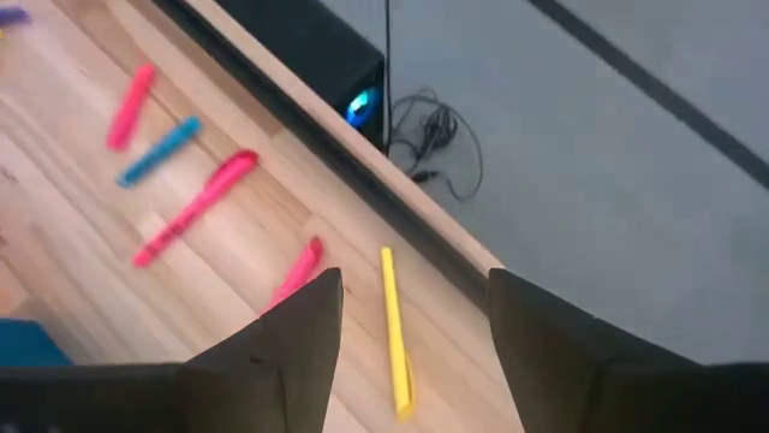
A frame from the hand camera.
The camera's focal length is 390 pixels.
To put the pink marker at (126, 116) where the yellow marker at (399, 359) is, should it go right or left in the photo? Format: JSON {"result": "right"}
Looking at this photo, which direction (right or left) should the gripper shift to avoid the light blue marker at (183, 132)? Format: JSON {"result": "right"}
